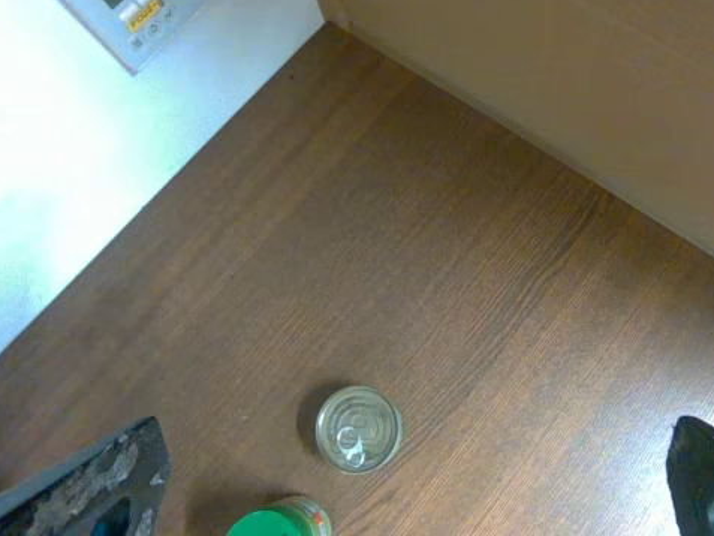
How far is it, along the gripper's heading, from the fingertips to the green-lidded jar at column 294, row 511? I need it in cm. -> About 20.0 cm.
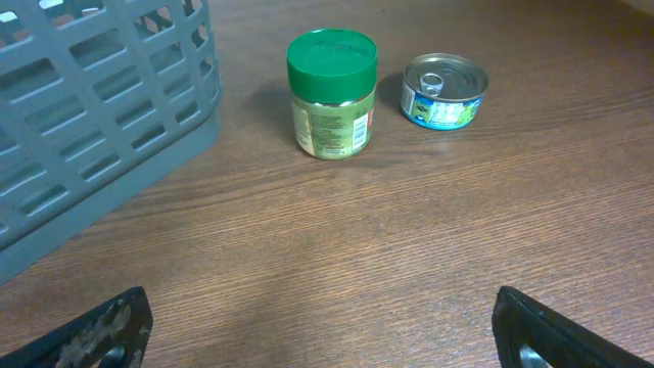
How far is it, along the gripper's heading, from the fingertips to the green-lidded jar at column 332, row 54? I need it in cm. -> About 18.1 cm.
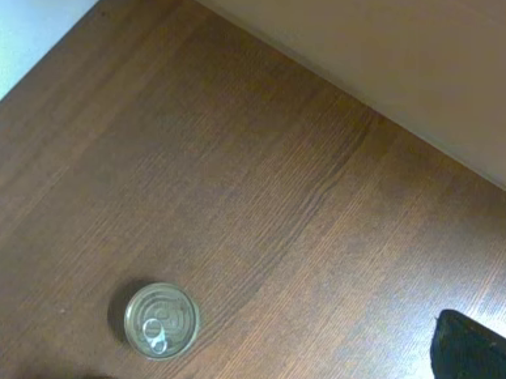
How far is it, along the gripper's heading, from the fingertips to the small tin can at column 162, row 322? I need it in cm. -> About 26.2 cm.
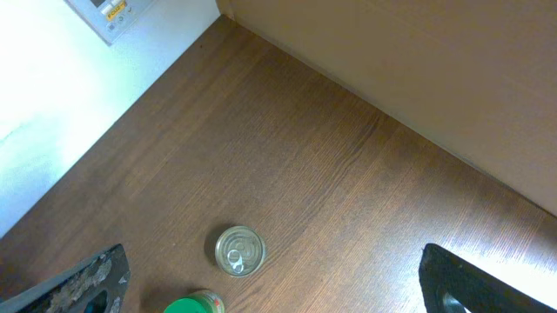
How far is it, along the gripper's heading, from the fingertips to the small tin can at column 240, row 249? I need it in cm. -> About 26.4 cm.
